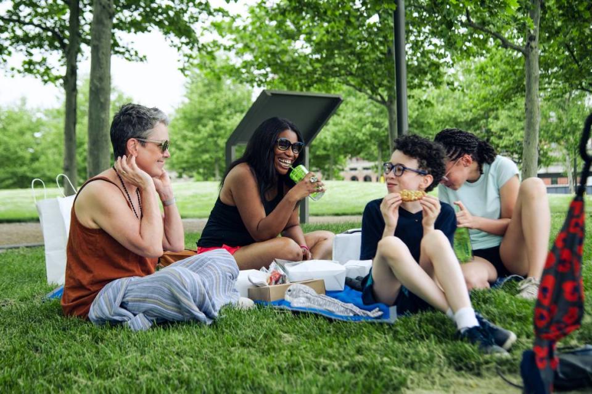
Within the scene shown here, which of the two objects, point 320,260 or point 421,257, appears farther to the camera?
point 320,260

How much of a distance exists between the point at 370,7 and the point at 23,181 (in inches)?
1426

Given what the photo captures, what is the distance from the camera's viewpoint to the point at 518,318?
10.0 ft

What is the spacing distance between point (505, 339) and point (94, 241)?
2.28m

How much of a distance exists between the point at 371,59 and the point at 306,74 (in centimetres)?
168

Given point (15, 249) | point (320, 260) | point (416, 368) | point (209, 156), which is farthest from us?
point (209, 156)

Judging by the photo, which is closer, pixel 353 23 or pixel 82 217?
pixel 82 217

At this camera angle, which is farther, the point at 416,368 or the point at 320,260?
the point at 320,260

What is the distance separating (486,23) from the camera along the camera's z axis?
10.6 m

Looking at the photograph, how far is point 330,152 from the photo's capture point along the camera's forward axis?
3262 cm

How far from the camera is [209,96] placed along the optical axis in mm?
33812

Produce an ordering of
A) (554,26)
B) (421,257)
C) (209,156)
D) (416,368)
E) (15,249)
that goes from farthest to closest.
(209,156), (554,26), (15,249), (421,257), (416,368)

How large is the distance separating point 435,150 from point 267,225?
1.53 metres

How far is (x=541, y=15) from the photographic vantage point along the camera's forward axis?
41.8 feet

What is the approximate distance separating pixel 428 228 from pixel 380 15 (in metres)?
8.52

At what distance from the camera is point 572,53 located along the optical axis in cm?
1372

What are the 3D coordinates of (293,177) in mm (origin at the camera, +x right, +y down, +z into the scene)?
(-17, -153, 4414)

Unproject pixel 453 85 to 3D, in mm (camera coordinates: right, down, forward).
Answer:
(4320, -3052, 15391)

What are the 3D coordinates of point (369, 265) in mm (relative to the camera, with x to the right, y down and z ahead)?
(598, 553, 4555)

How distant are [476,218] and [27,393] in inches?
112

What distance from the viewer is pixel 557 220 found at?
10.8 m

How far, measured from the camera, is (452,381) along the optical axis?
2314 mm

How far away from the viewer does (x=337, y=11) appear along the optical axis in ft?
37.2
